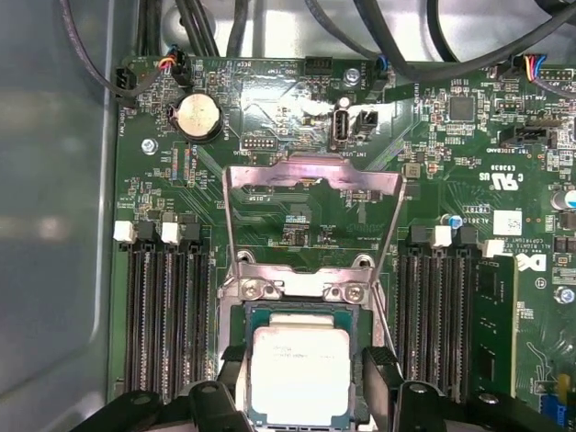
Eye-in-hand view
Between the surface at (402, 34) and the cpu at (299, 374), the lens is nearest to the cpu at (299, 374).
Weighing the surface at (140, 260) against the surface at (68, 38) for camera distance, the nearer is the surface at (68, 38).
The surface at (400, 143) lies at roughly 6.7 inches from the camera.
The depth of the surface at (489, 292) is 5.9 inches.
